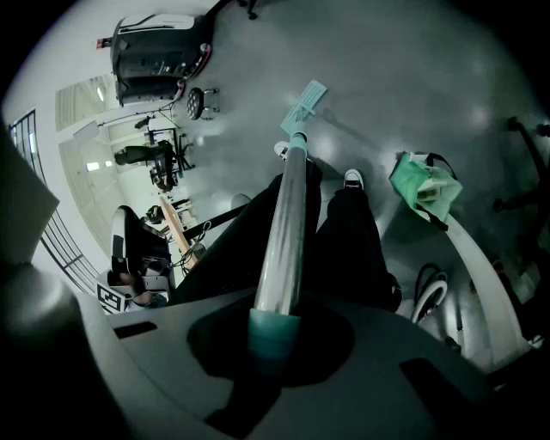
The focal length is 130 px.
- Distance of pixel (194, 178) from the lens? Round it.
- Looks like 211 cm.
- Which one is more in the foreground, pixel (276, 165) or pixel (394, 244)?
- The closer one is pixel (394, 244).
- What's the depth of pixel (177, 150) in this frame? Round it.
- Somewhere near 217 cm.
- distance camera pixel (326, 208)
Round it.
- Pixel (326, 208) sits about 83 cm away.
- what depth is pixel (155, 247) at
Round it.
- 19 cm from the camera.
